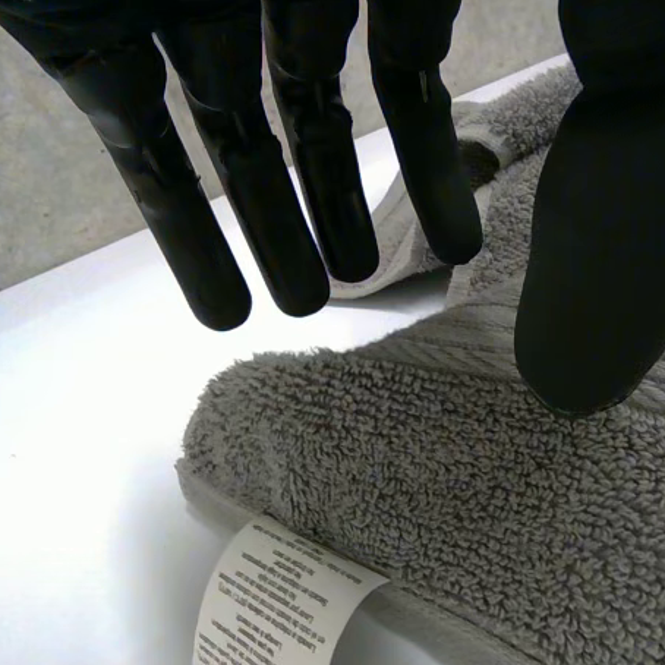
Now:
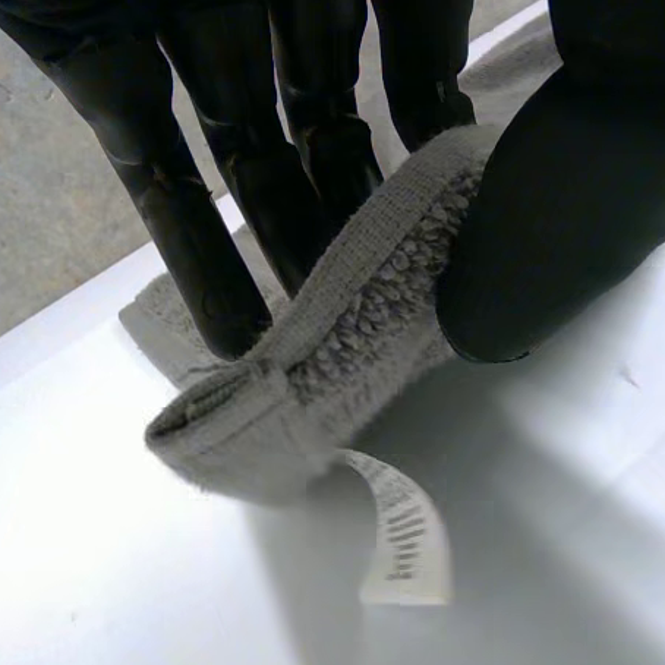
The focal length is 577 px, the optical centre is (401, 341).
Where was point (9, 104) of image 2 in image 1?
out of view
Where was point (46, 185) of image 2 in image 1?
out of view
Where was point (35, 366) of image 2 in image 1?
out of view
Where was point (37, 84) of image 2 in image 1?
out of view
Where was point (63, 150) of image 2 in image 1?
out of view
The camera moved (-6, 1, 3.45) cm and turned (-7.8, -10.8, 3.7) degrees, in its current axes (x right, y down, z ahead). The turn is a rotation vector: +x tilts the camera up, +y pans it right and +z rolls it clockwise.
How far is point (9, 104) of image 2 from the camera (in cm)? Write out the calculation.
In image 1: out of view, so can't triangulate
Depth ≈ 49.4 cm
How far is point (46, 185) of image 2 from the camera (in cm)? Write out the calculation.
In image 1: out of view, so can't triangulate
Depth ≈ 52.6 cm
